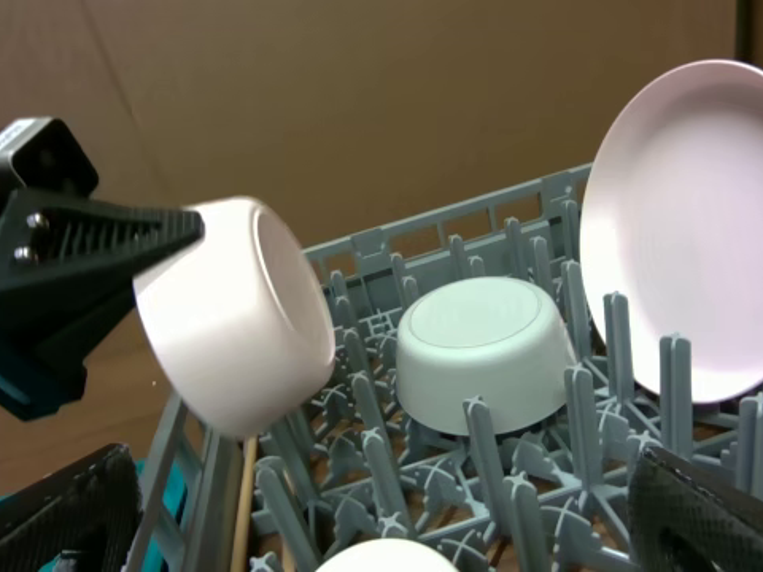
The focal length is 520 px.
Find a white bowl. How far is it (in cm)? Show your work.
Pixel: (229, 299)
Edges: (191, 247), (297, 406)
Span in the image = √((297 - 191)² + (406 - 247)²) = 191 px
Real span ≈ 7.5 cm
Distance = focal length · real span / span in the image = 520 · 7.5 / 191 = 20.4 cm
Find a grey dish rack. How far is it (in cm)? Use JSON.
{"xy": [574, 453], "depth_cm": 27.7}
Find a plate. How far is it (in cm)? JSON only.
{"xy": [716, 221], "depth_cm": 28.9}
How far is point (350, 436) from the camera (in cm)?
34.9
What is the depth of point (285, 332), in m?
0.194
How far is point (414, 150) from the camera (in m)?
0.571
